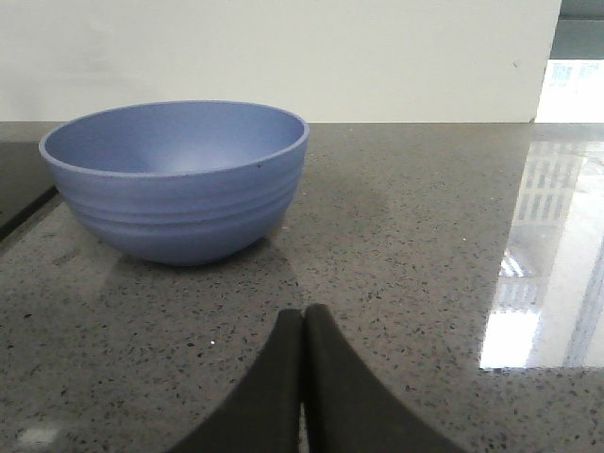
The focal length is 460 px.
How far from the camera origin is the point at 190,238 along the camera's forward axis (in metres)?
0.230

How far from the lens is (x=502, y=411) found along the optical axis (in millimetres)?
183

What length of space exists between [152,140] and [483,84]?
42.5 cm

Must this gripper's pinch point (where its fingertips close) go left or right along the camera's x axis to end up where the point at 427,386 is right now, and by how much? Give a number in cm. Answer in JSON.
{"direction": "right", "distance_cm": 5.0}

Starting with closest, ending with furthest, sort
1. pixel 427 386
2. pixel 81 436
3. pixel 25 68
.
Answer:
pixel 81 436 < pixel 427 386 < pixel 25 68

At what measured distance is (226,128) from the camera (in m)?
0.336

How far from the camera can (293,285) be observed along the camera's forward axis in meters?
0.257

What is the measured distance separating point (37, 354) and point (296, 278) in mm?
130

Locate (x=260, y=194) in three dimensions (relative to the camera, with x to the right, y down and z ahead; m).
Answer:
(-0.023, -0.011, 0.233)

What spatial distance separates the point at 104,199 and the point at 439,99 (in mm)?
470

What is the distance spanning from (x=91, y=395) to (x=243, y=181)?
0.364ft

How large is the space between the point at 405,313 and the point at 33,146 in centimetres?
38.3

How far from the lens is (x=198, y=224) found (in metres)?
0.225

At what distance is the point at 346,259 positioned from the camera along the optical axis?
0.924ft

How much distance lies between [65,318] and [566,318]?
0.251 metres

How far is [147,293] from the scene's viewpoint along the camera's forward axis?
0.250 metres

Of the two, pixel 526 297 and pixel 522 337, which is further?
pixel 526 297

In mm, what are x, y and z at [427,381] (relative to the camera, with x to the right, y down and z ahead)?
(51, 70, 196)

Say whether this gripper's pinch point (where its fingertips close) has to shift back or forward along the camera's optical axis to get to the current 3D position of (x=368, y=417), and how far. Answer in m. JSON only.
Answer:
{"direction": "back", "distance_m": 0.049}

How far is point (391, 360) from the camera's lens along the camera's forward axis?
0.206m

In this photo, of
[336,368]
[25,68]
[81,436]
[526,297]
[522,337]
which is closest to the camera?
[336,368]

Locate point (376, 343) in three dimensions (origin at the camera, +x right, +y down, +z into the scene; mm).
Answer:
(33, 59, 217)

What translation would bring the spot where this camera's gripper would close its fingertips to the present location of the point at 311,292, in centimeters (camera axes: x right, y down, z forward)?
(0.3, 0.9, 13.4)

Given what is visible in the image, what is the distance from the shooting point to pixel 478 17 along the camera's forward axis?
1.773 ft

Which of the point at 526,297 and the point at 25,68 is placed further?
the point at 25,68

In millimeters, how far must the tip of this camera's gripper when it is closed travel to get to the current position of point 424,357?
110

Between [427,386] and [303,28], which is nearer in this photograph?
[427,386]
